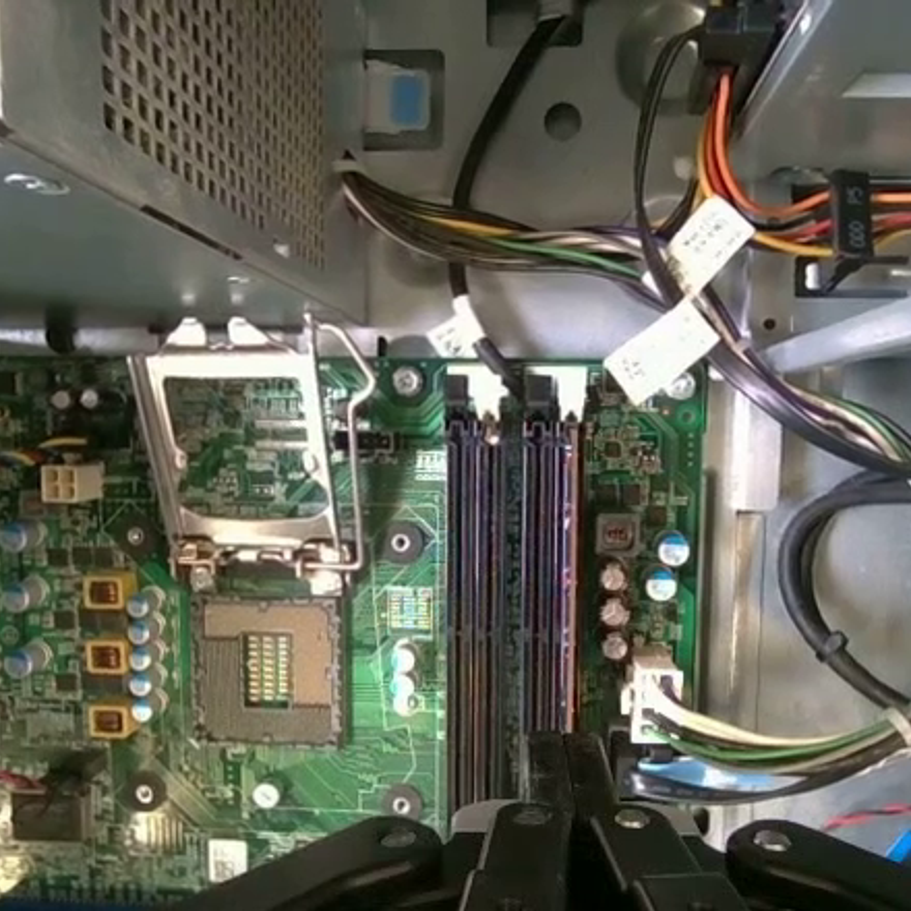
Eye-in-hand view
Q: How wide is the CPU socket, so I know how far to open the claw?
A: Maybe 41 millimeters.
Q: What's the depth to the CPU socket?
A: About 229 millimeters.
